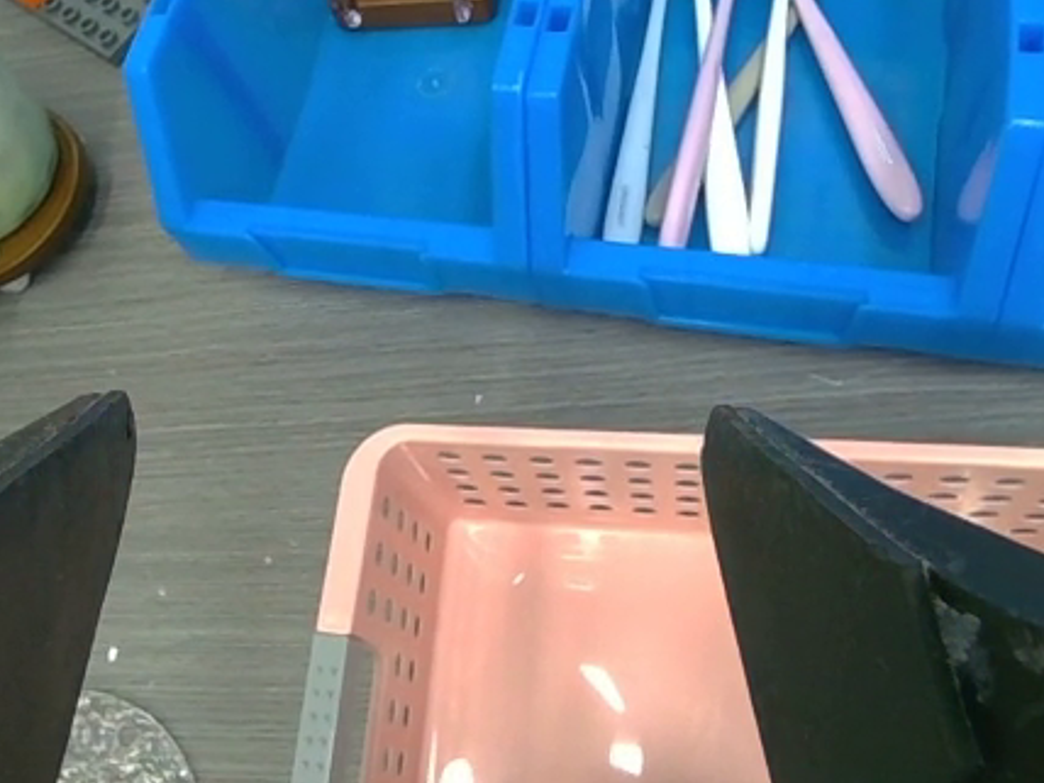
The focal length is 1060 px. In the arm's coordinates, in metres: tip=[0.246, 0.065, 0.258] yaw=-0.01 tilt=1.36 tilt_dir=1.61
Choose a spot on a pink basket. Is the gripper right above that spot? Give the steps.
Pink basket: pixel (528, 691)
Where the gripper would land: (596, 672)
Offset right in the picture ≈ -0.024 m
Offset up in the picture ≈ -0.006 m
Picture right, in the arm's axes = (cos(yaw), sin(yaw)) = (cos(-0.01), sin(-0.01)) = (1.000, -0.010)
Picture up, in the arm's axes = (-sin(yaw), cos(yaw)) = (0.010, 1.000)
Move = offset right × picture right + offset up × picture up = -0.024 × (1.000, -0.010) + (-0.006) × (0.010, 1.000) = (-0.024, -0.006) m
New position = tip + move = (0.246, 0.065) + (-0.024, -0.006) = (0.222, 0.059) m
Length of the move = √((-0.024)² + (-0.006)²) = 0.025 m
Lined up (within 0.02 m)? 0.025 ≥ 0.02, so no
